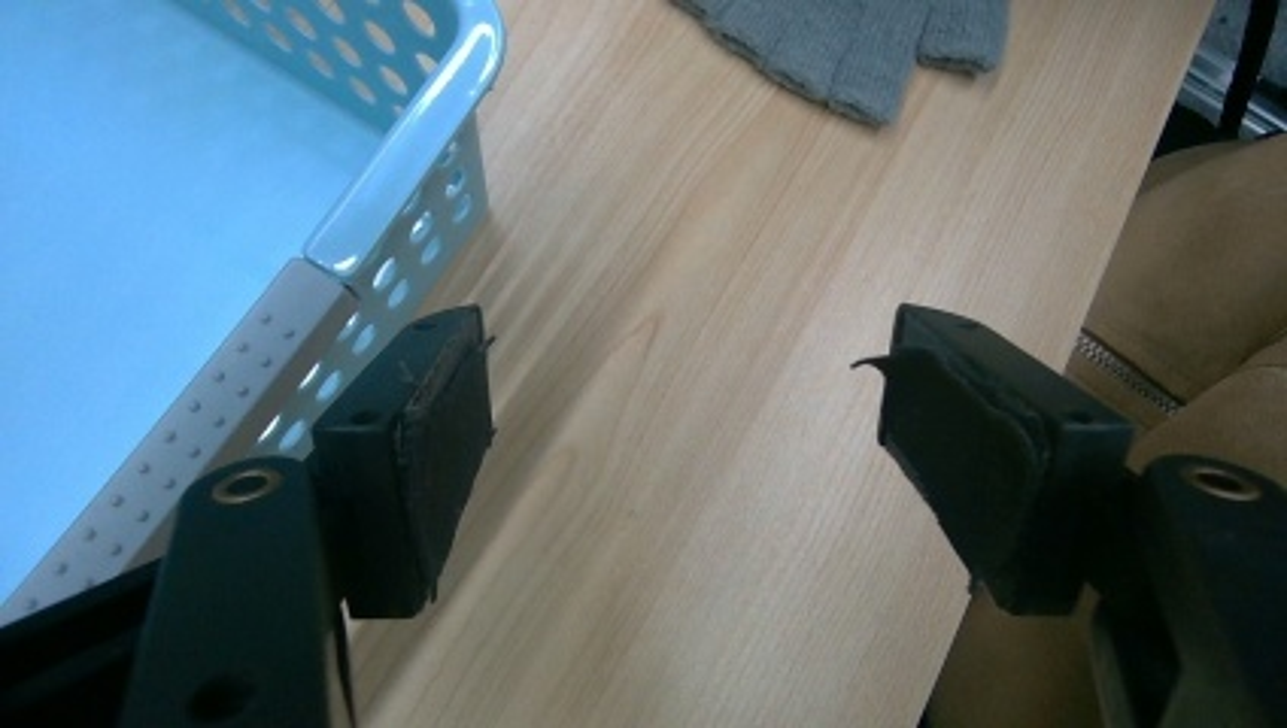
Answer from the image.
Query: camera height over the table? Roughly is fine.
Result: It's 197 mm up.
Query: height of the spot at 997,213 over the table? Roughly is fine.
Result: It's 0 mm up.
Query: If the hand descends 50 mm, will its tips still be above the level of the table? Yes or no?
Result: Yes.
